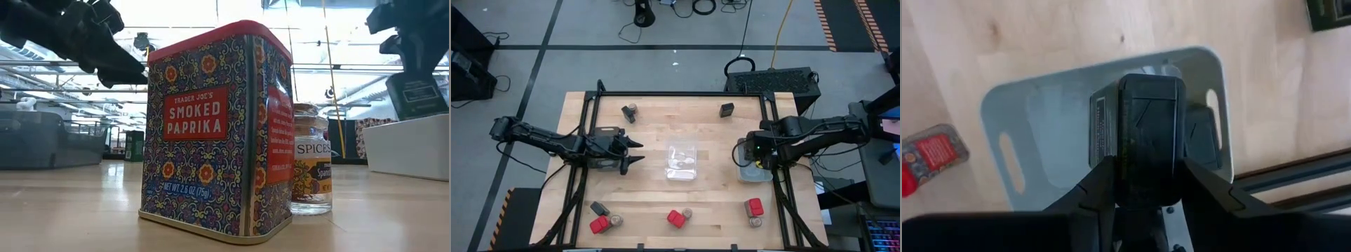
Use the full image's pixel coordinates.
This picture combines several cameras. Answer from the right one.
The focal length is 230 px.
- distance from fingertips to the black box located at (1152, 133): 21 millimeters
